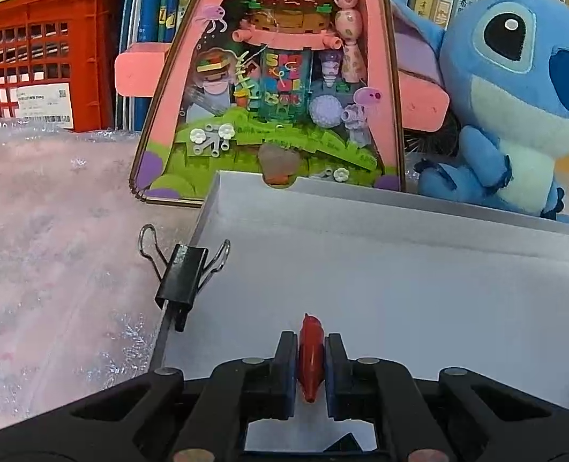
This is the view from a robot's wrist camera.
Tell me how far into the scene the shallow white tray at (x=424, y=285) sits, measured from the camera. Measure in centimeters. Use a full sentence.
The range from the camera to the shallow white tray at (x=424, y=285) is 21.8 centimeters.
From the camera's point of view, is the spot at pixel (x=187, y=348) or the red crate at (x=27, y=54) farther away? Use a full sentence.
Looking at the red crate at (x=27, y=54) and the spot at pixel (x=187, y=348), the one further back is the red crate at (x=27, y=54).
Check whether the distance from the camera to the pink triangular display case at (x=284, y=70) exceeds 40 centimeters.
No
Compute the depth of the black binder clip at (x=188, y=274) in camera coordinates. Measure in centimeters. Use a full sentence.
The black binder clip at (x=188, y=274) sits 16.1 centimeters from the camera.
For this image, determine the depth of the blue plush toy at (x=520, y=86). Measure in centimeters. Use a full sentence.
In camera coordinates, the blue plush toy at (x=520, y=86) has a depth of 20.6 centimeters.
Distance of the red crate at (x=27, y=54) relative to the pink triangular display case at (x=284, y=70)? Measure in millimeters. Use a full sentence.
The real-world distance between the pink triangular display case at (x=284, y=70) and the red crate at (x=27, y=54) is approximately 236 millimeters.
